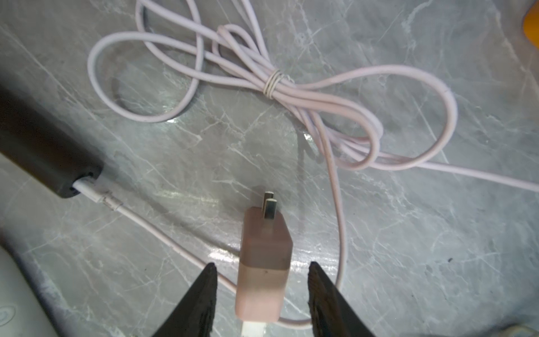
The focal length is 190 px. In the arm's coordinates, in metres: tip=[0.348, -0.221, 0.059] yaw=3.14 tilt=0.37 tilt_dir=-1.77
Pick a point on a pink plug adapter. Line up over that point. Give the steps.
Pink plug adapter: at (265, 248)
Where the gripper would land: (263, 270)
Offset right in the image ≈ 0.001 m
Offset up in the image ≈ 0.010 m
Image right, in the arm's axes = (cos(yaw), sin(yaw)) = (cos(3.14), sin(3.14)) = (-1.000, 0.002)
Image up, in the arm's axes = (-sin(yaw), cos(yaw)) = (-0.002, -1.000)
Move = offset right · image right + offset up · image up = 0.001 · (-1.000, 0.002) + 0.010 · (-0.002, -1.000) = (-0.001, -0.010) m
Target = tip + move = (0.348, -0.221) + (-0.001, -0.010) = (0.347, -0.231) m
Length of the move = √((-0.001)² + (-0.010)²) = 0.010 m
Lined up already (within 0.02 m)? 0.010 < 0.02, so yes
